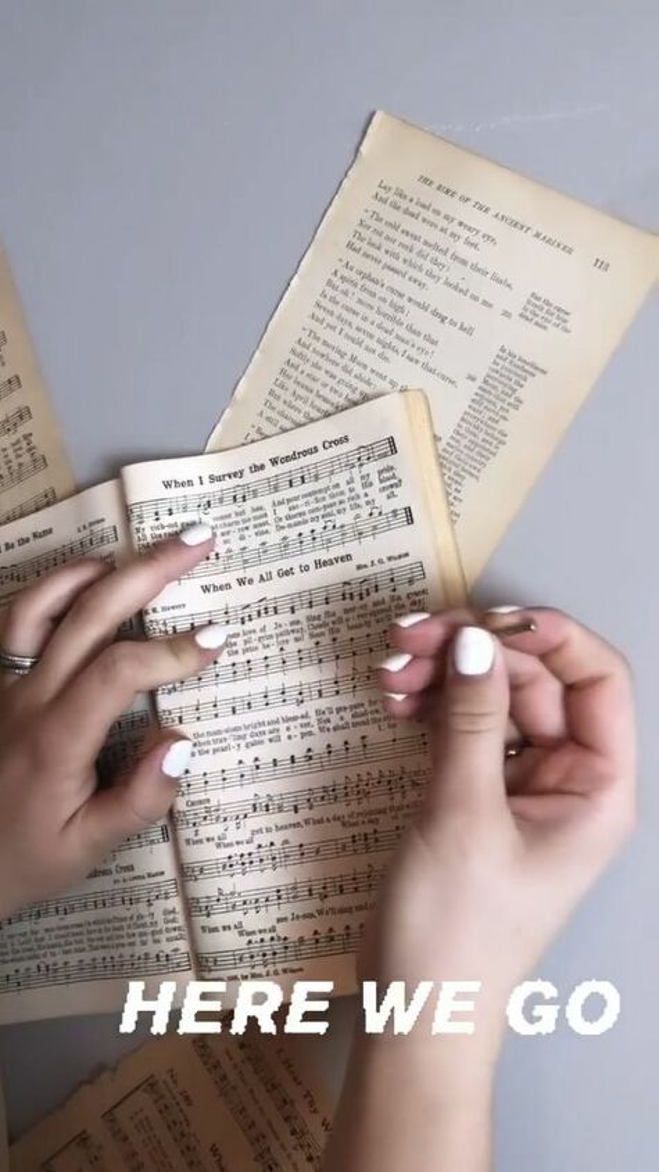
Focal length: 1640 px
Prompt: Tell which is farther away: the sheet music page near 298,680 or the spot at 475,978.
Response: The sheet music page near 298,680.

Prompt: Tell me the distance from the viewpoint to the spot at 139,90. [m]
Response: Approximately 0.619 m.

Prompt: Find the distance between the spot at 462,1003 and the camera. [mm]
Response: Approximately 486 mm.

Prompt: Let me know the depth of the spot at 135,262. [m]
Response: Approximately 0.611 m.

